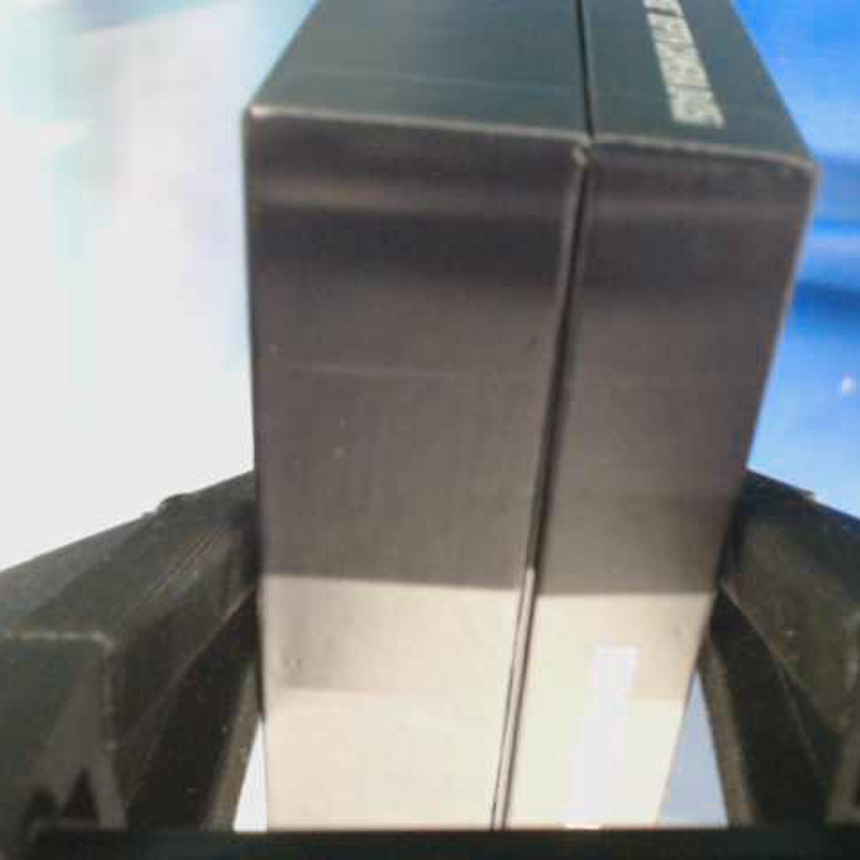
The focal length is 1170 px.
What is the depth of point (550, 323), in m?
0.10
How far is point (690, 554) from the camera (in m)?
0.12
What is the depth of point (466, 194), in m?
0.10
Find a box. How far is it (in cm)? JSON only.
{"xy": [498, 359], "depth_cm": 10.5}
